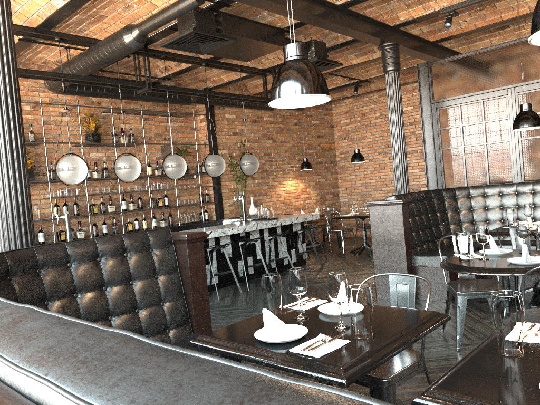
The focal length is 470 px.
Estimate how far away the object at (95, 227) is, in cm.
756.8
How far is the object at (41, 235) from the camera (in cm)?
698.9
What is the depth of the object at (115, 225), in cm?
785.0
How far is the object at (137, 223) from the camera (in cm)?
816.0
